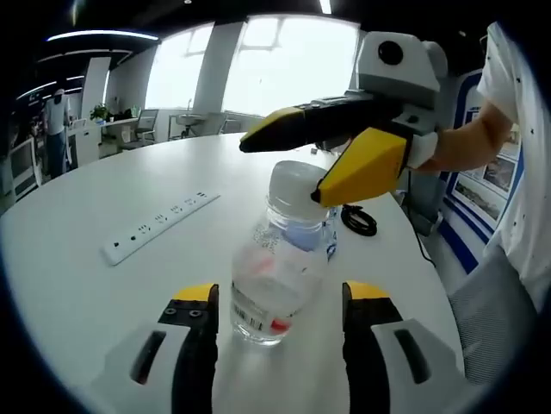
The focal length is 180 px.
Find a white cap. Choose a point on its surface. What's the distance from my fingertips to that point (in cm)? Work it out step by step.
Where the fingertips would meet: pixel (277, 274), depth ≈ 12.4 cm
White cap: pixel (295, 178), depth ≈ 7.2 cm
Forward = object depth - fingertip depth = 7.2 - 12.4 = -5.2 cm
Right of the fingertips ≈ 0.9 cm
Down from the fingertips ≈ -6.1 cm
Distance = √(forward² + right² + down²) = √((-5.2)² + 0.9² + (-6.1)²) = 8.1 cm
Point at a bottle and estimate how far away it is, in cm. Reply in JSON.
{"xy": [280, 265], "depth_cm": 8.7}
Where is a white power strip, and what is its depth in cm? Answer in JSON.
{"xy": [182, 209], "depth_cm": 32.6}
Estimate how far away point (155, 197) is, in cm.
33.4
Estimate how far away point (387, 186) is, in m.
0.085
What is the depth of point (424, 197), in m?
1.646
